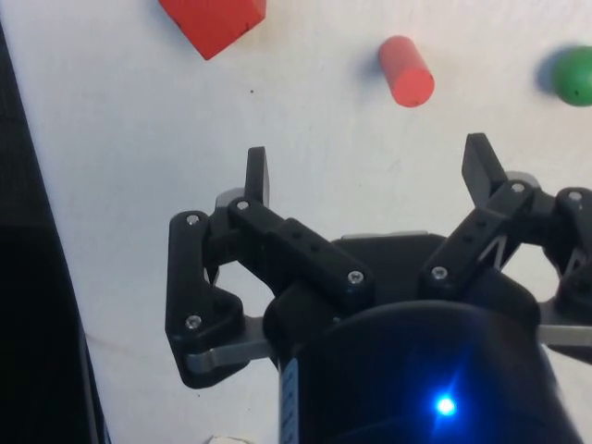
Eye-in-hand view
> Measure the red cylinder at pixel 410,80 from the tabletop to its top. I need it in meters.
Roughly 0.061 meters
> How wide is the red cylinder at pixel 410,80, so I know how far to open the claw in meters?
Roughly 0.027 meters
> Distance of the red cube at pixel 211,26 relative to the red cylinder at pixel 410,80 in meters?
Roughly 0.134 meters
